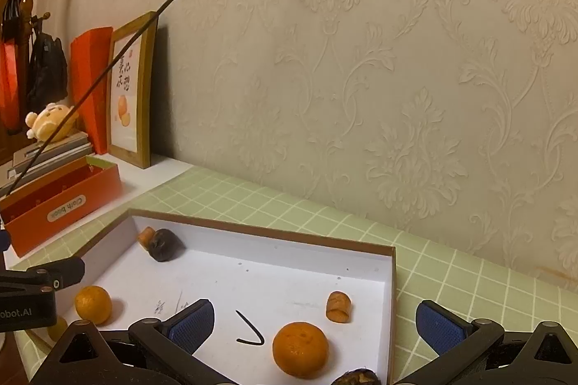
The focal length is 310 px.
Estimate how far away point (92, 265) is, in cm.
28.8
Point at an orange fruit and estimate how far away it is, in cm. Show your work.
Position in the image: (299, 344)
Edges: (272, 350), (328, 350)
Apparent span = 328 − 272 = 56 px
True span ≈ 4.1 cm
Depth = focal length × true span ÷ apparent span = 310 × 4.1 ÷ 56 = 22.7 cm
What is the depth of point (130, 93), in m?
0.554
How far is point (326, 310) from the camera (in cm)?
26.9
